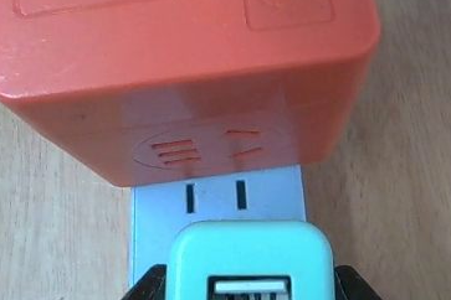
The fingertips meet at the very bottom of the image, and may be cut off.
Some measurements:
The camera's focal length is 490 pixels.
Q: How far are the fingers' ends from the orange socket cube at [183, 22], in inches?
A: 2.1 inches
